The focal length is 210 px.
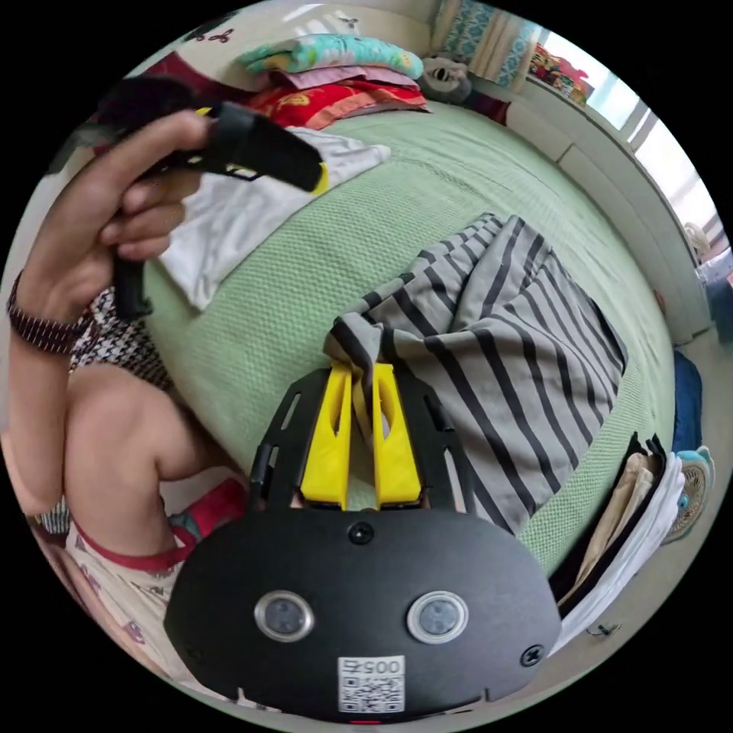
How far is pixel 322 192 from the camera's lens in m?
0.208

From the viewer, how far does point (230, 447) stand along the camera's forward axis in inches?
6.73

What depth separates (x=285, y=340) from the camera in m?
0.169

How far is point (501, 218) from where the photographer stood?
0.245 meters

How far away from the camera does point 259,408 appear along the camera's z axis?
0.542ft

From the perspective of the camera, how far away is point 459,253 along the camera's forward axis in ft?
0.718

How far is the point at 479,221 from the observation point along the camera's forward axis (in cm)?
24.0

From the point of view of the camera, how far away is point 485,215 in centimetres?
24.4
